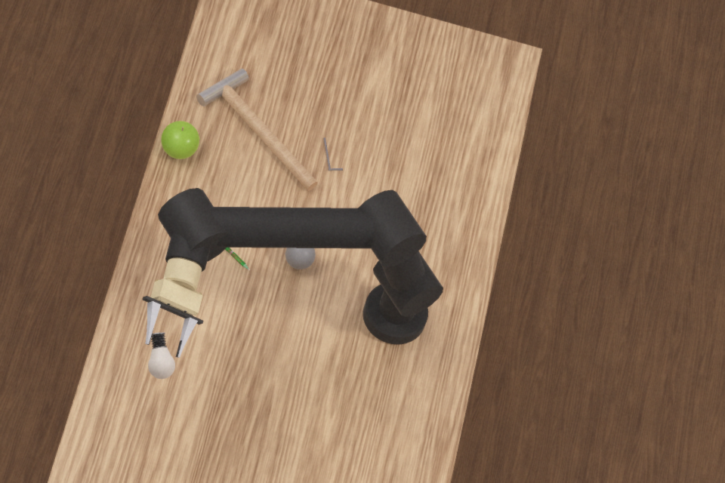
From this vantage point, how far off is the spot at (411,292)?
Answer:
4.41 meters.
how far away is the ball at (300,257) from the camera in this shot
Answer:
4.56 meters.
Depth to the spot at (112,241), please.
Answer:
5.47 meters.
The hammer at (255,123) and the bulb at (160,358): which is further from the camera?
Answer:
The hammer.
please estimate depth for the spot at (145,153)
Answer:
5.61 meters.
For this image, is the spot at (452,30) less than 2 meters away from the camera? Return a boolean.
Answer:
False
